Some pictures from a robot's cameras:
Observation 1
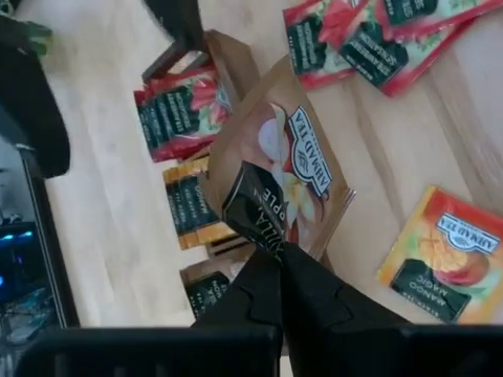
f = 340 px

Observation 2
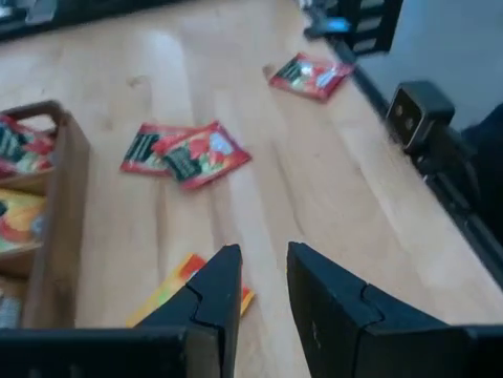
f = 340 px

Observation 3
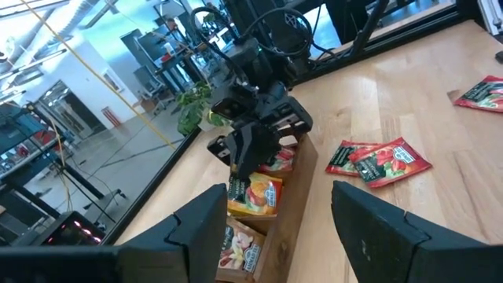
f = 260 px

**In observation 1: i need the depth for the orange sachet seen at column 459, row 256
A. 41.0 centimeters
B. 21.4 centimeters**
B. 21.4 centimeters

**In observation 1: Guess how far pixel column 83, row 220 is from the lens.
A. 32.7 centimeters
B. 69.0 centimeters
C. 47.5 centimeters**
C. 47.5 centimeters

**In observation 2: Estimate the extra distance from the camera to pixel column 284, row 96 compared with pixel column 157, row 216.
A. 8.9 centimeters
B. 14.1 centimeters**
A. 8.9 centimeters

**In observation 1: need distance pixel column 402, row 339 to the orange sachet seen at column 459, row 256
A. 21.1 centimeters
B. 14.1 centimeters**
A. 21.1 centimeters

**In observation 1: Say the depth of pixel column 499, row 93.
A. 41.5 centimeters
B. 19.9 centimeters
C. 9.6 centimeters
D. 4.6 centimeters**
B. 19.9 centimeters

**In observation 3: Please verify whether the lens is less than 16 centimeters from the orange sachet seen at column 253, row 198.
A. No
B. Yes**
A. No

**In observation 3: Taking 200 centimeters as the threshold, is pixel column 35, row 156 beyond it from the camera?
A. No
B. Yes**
B. Yes

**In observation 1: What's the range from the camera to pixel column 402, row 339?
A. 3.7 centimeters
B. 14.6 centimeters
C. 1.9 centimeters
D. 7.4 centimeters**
A. 3.7 centimeters

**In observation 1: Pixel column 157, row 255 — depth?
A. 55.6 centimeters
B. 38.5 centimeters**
B. 38.5 centimeters

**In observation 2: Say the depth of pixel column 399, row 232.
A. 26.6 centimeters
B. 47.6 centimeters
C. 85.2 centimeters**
A. 26.6 centimeters

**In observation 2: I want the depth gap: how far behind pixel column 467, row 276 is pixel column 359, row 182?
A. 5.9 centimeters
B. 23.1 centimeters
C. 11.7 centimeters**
A. 5.9 centimeters

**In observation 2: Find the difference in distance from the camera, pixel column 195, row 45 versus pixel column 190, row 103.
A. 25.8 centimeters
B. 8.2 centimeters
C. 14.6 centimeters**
B. 8.2 centimeters

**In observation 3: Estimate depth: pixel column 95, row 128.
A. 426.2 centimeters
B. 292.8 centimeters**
A. 426.2 centimeters

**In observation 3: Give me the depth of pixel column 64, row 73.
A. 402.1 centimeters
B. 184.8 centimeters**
A. 402.1 centimeters

